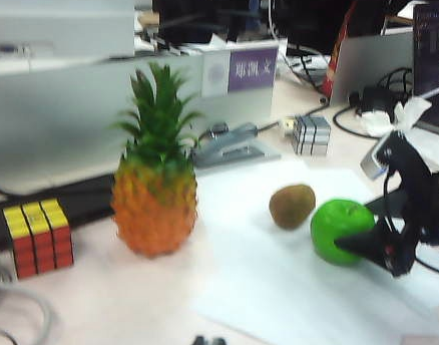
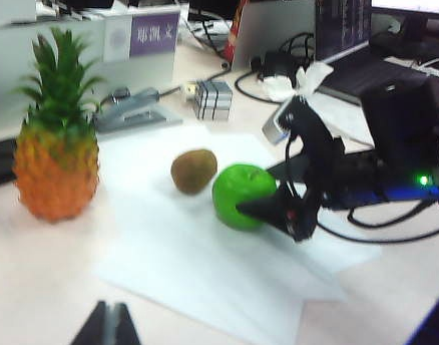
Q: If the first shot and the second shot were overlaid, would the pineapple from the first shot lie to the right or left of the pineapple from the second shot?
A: right
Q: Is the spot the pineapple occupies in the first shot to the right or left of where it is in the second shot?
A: right
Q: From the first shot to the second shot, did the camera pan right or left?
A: right
